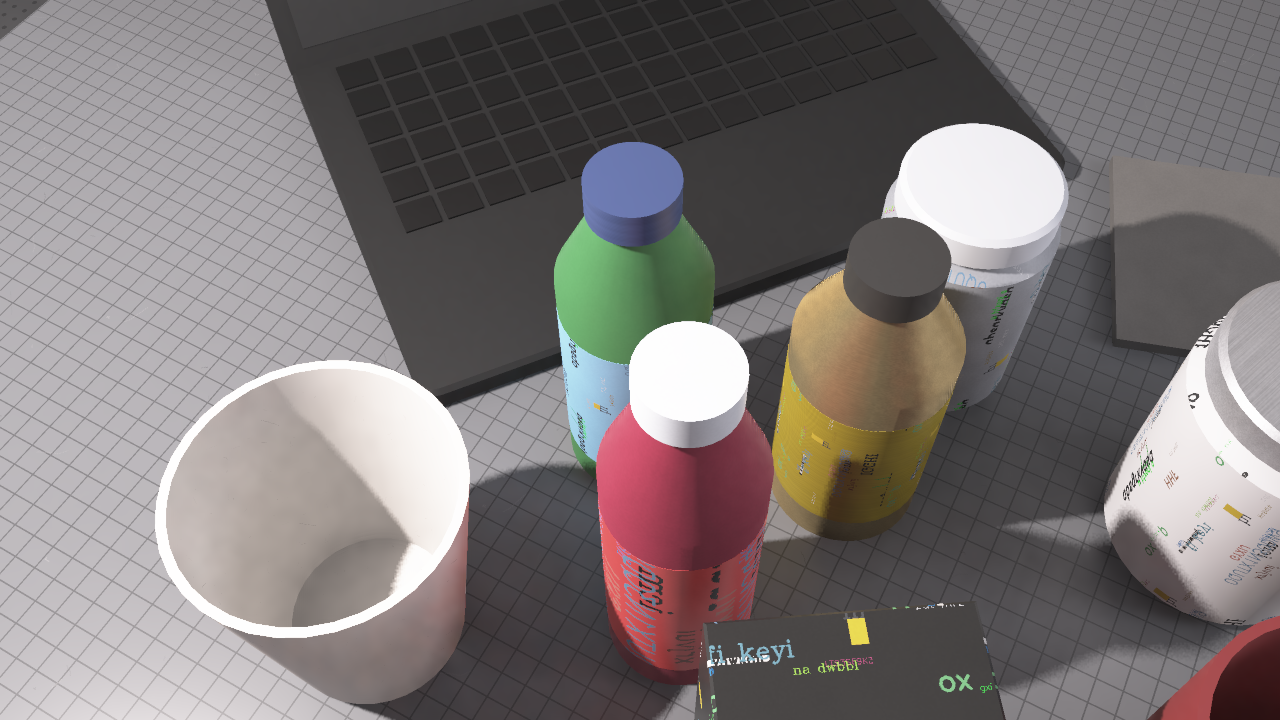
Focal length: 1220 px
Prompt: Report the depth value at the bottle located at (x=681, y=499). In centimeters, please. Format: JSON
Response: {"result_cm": 32.2}

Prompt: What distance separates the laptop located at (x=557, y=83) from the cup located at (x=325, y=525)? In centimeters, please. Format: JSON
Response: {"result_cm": 24.5}

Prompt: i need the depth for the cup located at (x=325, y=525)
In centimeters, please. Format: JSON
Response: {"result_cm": 43.6}

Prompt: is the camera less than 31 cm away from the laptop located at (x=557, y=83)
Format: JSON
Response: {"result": false}

